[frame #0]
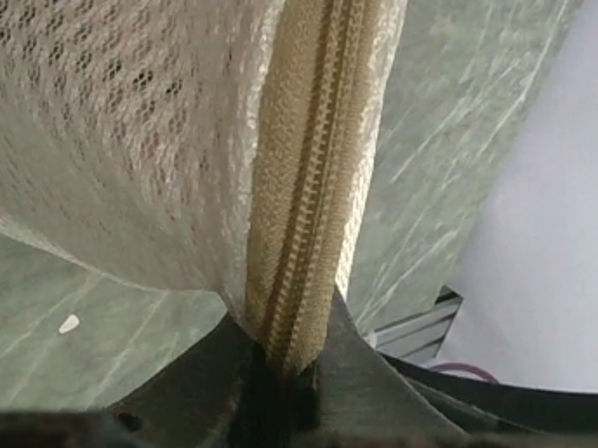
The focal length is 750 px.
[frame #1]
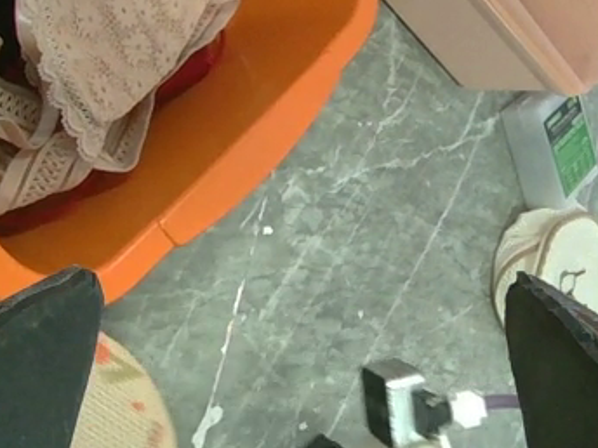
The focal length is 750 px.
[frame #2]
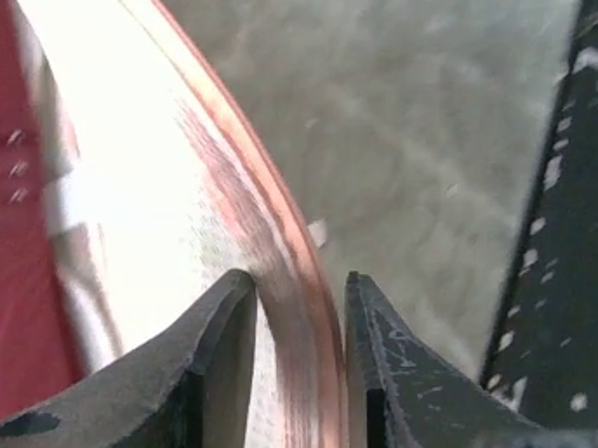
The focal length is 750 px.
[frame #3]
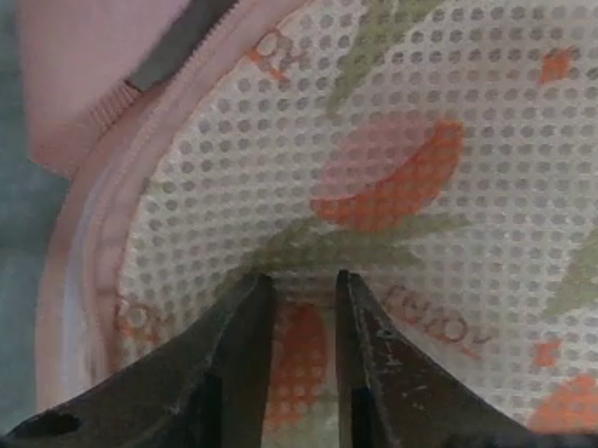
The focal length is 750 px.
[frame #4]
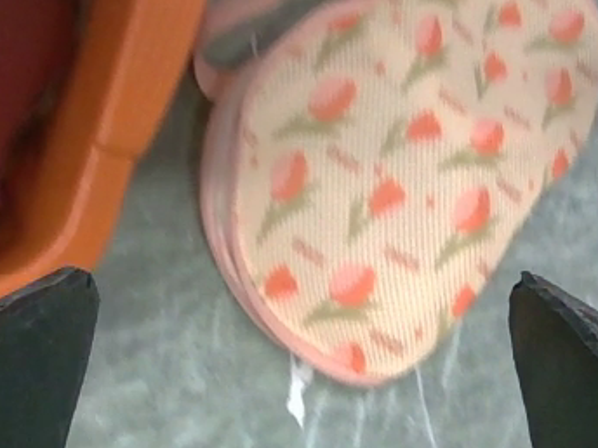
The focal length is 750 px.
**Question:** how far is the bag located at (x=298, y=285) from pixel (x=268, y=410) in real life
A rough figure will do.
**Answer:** The distance is about 3 in.

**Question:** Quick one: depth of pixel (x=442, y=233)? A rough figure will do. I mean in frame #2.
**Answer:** Roughly 10 in.

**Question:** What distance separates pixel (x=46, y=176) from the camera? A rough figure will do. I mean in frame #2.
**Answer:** Close to 12 in.

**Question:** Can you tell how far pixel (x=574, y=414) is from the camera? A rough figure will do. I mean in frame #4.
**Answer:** Roughly 4 in from the viewpoint.

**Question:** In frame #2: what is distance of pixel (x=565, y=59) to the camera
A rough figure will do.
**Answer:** It's about 10 in away.

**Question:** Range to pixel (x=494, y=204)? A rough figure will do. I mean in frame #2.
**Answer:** Approximately 10 in.

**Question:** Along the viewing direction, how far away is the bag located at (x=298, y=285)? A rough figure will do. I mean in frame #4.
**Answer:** The camera is 15 in from the bag located at (x=298, y=285).

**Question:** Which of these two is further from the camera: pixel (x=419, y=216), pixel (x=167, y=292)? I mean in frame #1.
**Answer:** Pixel (x=419, y=216).

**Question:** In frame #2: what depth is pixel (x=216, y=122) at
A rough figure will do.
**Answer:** I'd estimate 5 in.

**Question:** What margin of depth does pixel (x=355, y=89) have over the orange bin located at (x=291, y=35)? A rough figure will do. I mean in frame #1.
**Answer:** 5 in behind.

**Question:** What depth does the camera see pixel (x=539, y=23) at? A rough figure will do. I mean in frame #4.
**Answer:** It's about 19 in away.

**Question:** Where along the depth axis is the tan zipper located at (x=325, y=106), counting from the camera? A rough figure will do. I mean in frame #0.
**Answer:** Approximately 4 in.

